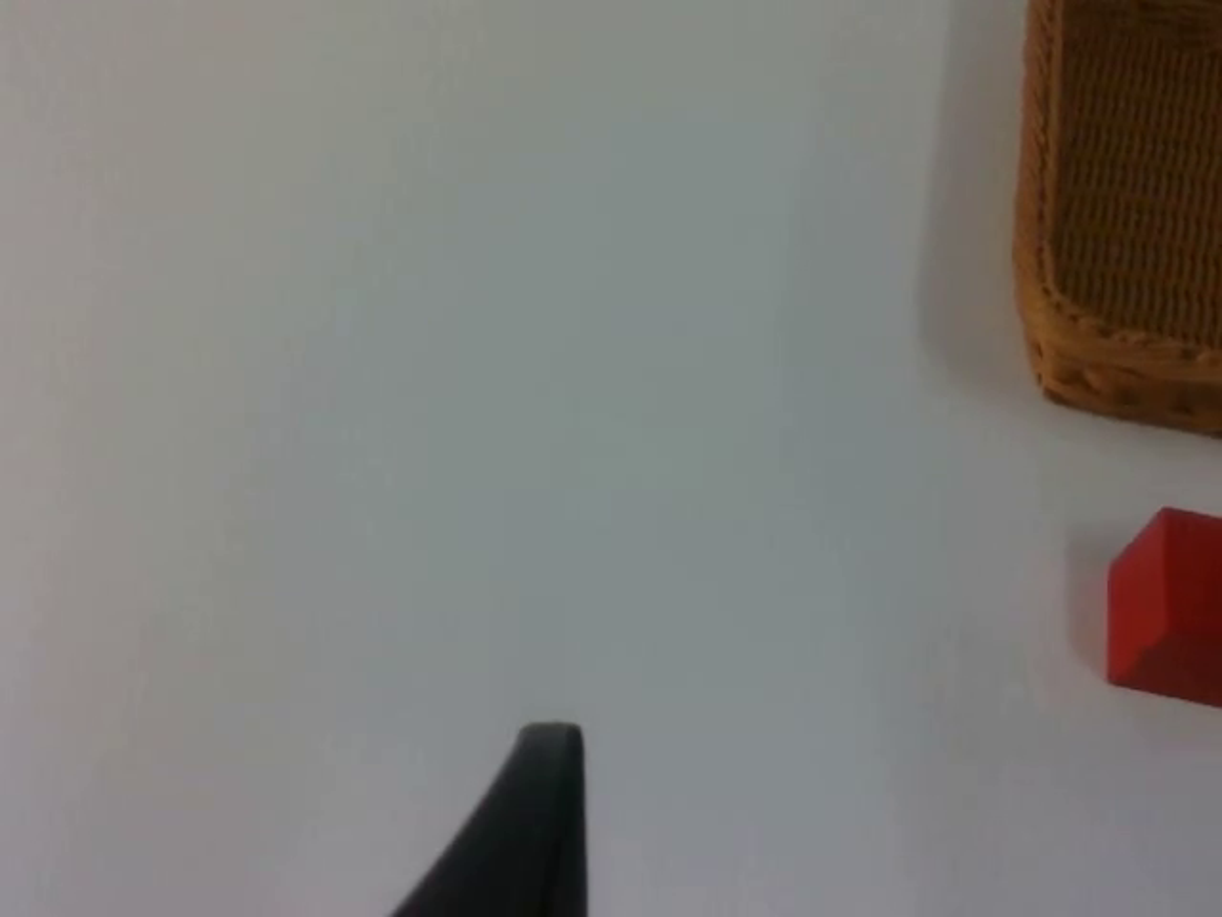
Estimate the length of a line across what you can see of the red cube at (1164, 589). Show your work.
Physical span ≈ 6.8 cm
Endpoints: (1164, 511), (1164, 694)
Span in pixels = 694 - 511 = 183 px
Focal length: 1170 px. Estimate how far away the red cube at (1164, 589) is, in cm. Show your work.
Depth = focal length × physical span / span in pixels = 1170 × 6.8 / 183 = 43.5 cm
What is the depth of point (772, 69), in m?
0.587
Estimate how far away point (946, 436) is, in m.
0.484
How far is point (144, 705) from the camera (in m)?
0.405
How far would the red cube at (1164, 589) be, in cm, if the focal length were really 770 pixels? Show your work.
Depth = focal length × physical span / span in pixels = 770 × 6.8 / 183 = 28.6 cm
